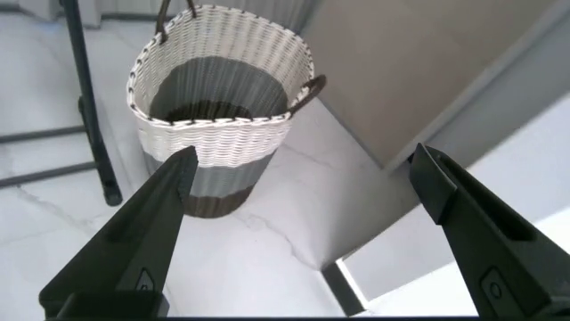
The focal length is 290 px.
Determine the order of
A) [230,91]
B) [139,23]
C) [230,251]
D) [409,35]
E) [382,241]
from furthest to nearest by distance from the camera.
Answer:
[139,23], [409,35], [230,91], [230,251], [382,241]

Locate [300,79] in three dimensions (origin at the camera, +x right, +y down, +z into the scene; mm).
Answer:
(46, -222, 792)

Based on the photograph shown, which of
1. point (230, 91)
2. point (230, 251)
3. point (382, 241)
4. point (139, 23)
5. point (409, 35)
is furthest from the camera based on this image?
point (139, 23)

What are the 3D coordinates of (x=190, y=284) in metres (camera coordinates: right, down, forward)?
(-0.241, 0.319, 0.735)

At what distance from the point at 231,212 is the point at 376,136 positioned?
761 mm

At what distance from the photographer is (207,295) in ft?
2.413

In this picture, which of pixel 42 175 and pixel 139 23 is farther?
pixel 139 23

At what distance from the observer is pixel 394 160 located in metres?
1.273

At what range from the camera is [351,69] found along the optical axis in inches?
52.52

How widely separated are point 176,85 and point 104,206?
389mm

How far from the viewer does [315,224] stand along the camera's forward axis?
1002mm

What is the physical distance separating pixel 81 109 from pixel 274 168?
673 mm

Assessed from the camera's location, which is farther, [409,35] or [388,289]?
[409,35]

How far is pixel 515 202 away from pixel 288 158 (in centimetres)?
78.0

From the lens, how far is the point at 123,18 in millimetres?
1274

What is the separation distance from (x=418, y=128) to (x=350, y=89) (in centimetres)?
36.0

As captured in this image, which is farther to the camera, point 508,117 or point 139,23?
point 139,23

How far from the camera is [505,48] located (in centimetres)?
93.5

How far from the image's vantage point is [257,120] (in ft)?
1.713

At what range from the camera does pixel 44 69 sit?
0.978 metres

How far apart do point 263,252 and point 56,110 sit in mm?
801

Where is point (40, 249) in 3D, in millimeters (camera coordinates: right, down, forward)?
(-575, 209, 669)

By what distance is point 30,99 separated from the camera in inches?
35.31
